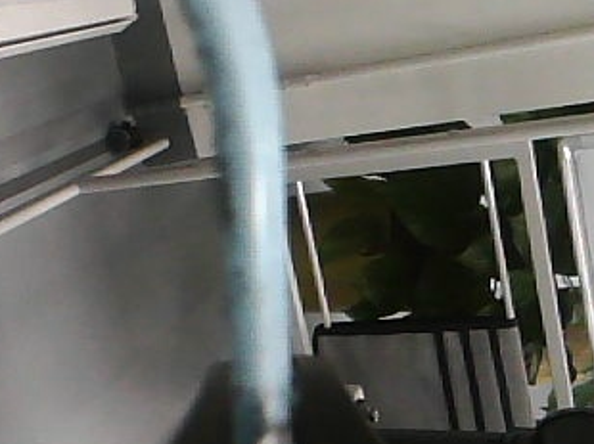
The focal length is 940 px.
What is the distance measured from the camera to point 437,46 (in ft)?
4.997

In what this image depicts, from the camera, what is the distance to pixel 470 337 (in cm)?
130.1

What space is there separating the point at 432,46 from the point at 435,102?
0.092 meters

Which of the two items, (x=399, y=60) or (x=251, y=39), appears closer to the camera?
(x=251, y=39)

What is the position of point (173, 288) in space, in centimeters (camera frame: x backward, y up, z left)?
(-189.0, -13.2, 24.8)

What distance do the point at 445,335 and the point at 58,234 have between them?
66.4 cm

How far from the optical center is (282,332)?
93 millimetres

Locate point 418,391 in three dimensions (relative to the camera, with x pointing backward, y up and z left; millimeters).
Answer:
(-1345, -238, -170)

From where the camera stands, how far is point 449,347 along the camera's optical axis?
1.315 metres

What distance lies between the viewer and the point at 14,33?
1.208 meters

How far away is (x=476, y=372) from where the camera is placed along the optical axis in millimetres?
1305

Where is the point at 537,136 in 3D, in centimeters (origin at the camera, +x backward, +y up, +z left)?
(-118.8, 10.7, -29.9)

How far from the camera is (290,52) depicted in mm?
1612

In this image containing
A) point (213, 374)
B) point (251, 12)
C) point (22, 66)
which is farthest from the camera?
point (22, 66)

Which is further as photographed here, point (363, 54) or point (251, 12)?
point (363, 54)

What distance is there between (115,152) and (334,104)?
40.7 cm

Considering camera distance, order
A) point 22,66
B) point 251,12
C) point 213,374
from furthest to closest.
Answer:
point 22,66 > point 213,374 > point 251,12

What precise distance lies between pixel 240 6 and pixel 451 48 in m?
1.477

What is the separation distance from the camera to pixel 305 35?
62.57 inches

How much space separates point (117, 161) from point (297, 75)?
0.343m

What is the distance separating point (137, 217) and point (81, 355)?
294 mm

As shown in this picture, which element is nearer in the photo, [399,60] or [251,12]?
[251,12]

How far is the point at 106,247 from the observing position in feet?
5.526
